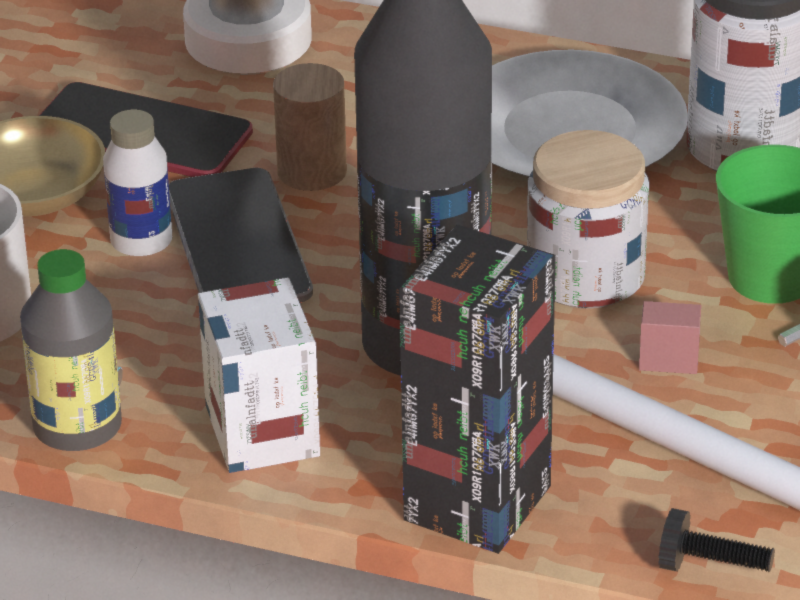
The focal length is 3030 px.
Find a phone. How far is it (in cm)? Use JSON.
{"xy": [236, 231], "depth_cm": 215.6}
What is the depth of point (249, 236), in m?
2.15
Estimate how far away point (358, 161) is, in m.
1.97
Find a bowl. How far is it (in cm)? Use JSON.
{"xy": [48, 162], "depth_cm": 223.2}
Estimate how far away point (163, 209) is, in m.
2.14
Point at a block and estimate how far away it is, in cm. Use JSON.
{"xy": [670, 337], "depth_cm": 201.6}
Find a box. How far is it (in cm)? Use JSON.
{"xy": [259, 374], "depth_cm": 191.6}
